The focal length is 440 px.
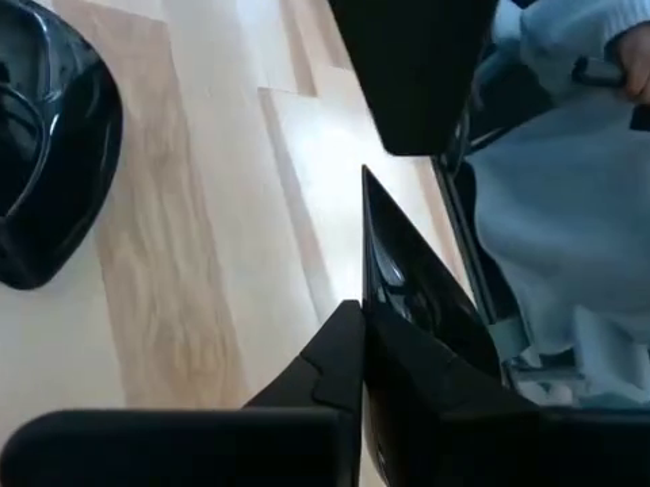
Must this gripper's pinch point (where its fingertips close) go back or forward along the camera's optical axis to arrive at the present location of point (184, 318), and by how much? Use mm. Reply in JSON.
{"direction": "forward", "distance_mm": 59}

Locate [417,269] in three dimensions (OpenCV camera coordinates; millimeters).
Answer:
(23, 7, 111)

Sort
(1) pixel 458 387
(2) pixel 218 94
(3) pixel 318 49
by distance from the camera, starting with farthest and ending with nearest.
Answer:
(3) pixel 318 49 → (2) pixel 218 94 → (1) pixel 458 387

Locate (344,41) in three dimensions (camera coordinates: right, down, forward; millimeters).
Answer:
(3, -29, 63)

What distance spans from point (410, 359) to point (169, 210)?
13.4cm

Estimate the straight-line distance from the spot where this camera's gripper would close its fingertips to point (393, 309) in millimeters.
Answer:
10

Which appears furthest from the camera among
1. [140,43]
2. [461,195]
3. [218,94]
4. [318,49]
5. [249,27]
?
[461,195]

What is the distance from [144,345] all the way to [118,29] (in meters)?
0.134

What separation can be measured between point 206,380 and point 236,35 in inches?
6.83

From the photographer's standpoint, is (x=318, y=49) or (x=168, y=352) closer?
(x=168, y=352)

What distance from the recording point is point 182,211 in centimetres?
18.1

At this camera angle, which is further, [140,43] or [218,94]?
[218,94]

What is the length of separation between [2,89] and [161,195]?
0.064 metres

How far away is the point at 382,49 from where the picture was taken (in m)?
0.063

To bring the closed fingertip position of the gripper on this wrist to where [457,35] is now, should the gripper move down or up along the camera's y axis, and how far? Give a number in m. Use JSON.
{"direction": "up", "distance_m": 0.049}

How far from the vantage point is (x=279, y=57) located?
0.809 ft

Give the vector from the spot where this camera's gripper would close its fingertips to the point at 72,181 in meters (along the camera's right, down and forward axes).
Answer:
(-0.085, -0.039, 0.021)

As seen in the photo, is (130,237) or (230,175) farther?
(230,175)

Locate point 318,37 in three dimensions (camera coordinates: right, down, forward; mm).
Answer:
(-4, -129, 276)

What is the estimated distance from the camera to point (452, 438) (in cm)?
5.2

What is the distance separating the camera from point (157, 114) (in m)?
0.187

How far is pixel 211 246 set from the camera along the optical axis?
185 millimetres

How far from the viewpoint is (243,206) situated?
0.660 ft

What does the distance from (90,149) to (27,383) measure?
7.4 centimetres

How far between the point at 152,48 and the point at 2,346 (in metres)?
0.136

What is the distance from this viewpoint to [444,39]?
61mm

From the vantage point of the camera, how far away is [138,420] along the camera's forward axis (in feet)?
0.114
